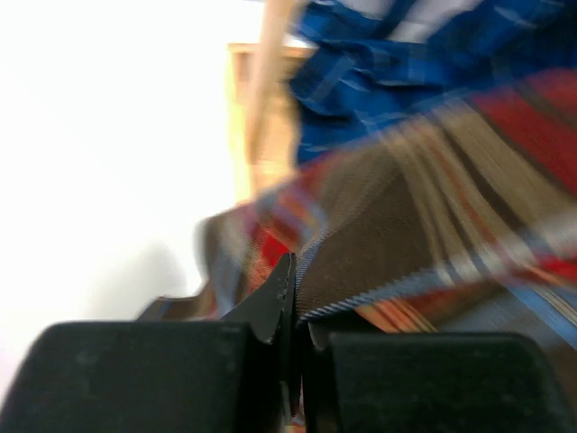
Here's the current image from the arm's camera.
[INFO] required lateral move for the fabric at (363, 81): right
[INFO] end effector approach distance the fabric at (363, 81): 13 in
